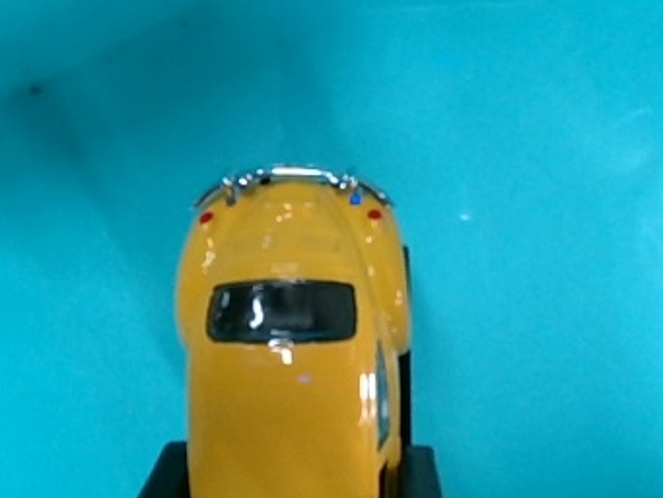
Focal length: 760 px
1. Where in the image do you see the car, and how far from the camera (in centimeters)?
292,368, 13.5 cm
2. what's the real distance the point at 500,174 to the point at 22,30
12.6 cm
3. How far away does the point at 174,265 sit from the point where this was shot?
22.8 cm
